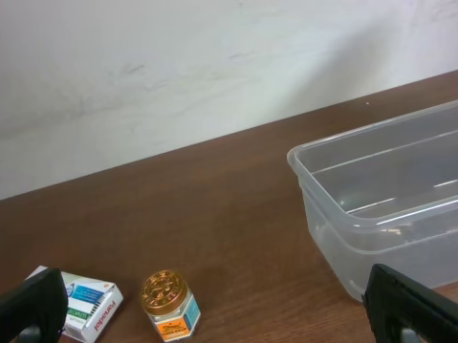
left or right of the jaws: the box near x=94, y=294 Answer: left
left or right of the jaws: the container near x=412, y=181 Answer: right
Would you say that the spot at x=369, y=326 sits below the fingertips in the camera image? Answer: yes
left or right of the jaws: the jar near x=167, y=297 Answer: left
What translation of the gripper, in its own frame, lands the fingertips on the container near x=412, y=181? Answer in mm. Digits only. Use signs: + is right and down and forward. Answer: 218, 89, 238
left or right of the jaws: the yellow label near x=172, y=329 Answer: left
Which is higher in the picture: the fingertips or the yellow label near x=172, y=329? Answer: the fingertips
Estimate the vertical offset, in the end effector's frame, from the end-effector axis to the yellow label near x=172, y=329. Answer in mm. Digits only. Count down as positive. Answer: 162
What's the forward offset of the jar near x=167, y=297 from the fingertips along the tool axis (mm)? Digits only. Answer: 112
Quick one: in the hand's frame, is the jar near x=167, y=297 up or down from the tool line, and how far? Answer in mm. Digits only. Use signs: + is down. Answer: 131
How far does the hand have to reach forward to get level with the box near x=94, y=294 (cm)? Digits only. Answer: 14.7
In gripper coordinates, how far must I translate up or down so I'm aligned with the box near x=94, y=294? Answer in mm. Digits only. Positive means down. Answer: 168
